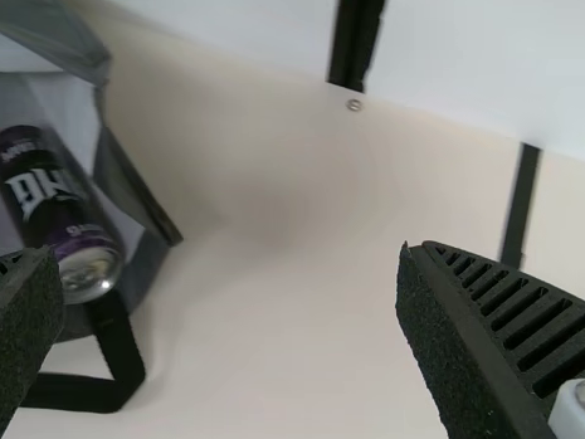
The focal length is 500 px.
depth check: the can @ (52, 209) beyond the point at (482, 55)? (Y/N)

N.

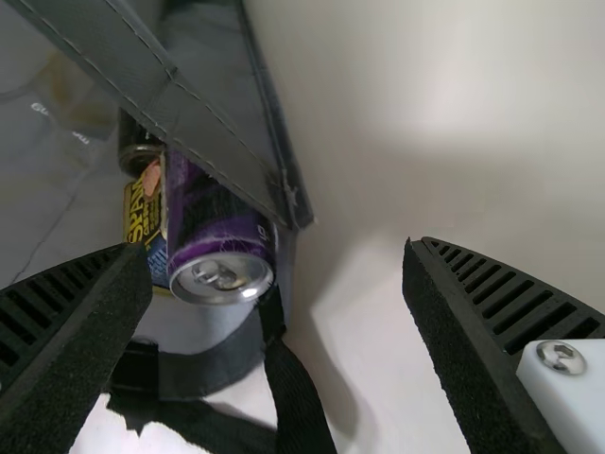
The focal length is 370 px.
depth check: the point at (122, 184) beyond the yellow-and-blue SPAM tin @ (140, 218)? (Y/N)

Y.

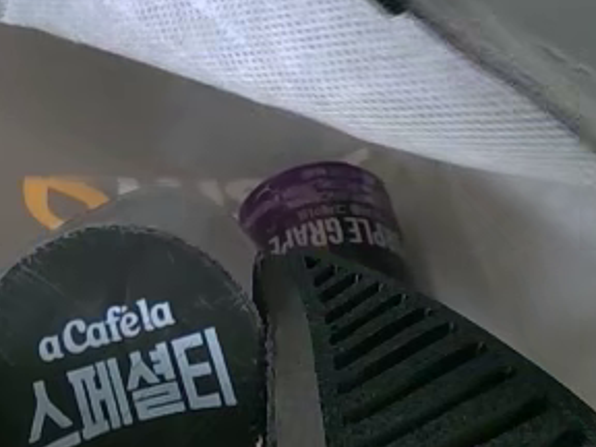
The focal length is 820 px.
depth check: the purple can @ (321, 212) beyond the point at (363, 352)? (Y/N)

Y.

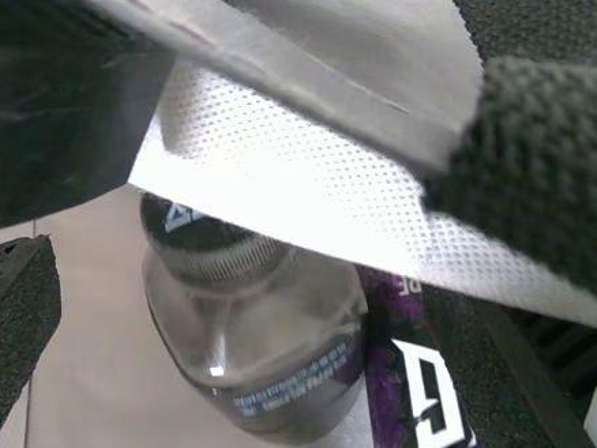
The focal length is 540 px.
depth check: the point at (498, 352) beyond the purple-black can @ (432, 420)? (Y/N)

N.

